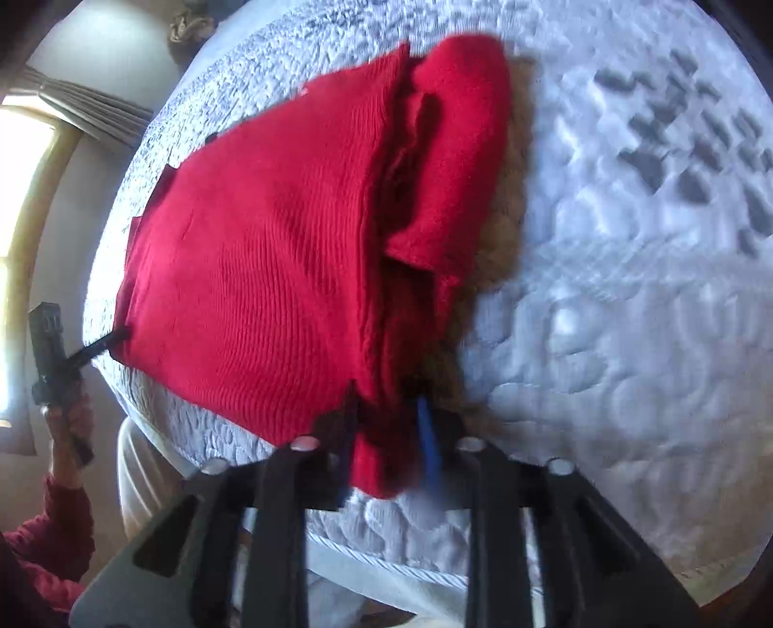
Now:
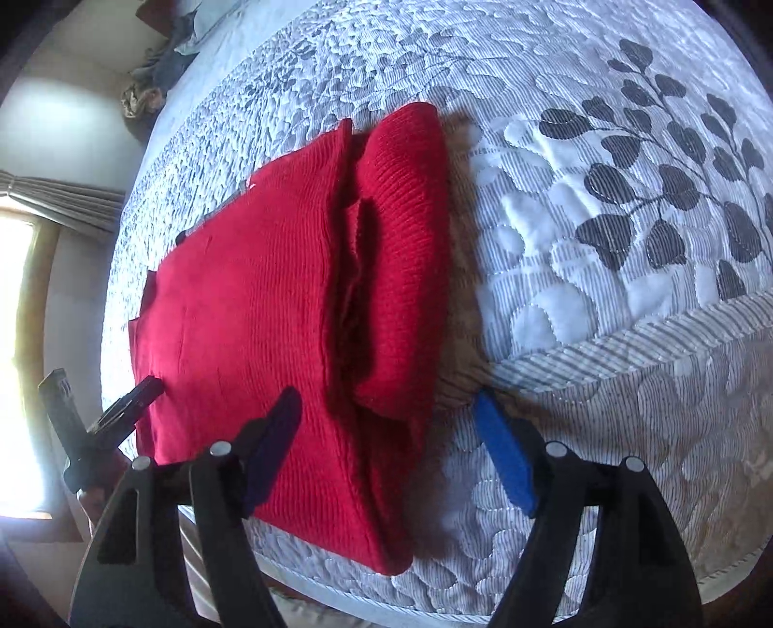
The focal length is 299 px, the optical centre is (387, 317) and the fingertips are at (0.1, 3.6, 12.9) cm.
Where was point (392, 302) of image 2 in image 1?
[443, 166]
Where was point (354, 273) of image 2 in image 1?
[408, 142]
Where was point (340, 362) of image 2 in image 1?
[378, 215]
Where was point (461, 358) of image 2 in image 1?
[501, 237]
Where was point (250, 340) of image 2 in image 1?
[271, 212]
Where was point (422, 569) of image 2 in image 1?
[408, 499]
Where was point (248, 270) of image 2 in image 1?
[282, 155]
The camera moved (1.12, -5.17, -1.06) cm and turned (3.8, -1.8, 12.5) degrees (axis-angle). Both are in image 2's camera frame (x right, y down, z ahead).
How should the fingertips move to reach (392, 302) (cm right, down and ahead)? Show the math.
In image 1: (443, 166)
Lens distortion: too large to triangulate
Depth ≈ 11.9 cm
Right of the camera = (x - centre x) · depth / focal length = (392 - 387) · 11.9 / 299 = 0.2 cm
Down from the camera = (y - centre y) · depth / focal length = (302 - 317) · 11.9 / 299 = -0.6 cm
From the fingertips = (right, down, depth) - fingertips = (0.2, -0.6, 11.9) - (0.1, 3.6, 12.9) = (0.1, -4.2, -1.0) cm
If I closed now, would that point be between the fingertips? no
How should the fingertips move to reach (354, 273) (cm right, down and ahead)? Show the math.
In image 1: (408, 142)
Lens distortion: too large to triangulate
Depth ≈ 13.0 cm
Right of the camera = (x - centre x) · depth / focal length = (354 - 387) · 13.0 / 299 = -1.4 cm
Down from the camera = (y - centre y) · depth / focal length = (273 - 317) · 13.0 / 299 = -1.9 cm
From the fingertips = (right, down, depth) - fingertips = (-1.4, -1.9, 13.0) - (0.1, 3.6, 12.9) = (-1.5, -5.5, 0.1) cm
If I closed now, would that point be between the fingertips? no
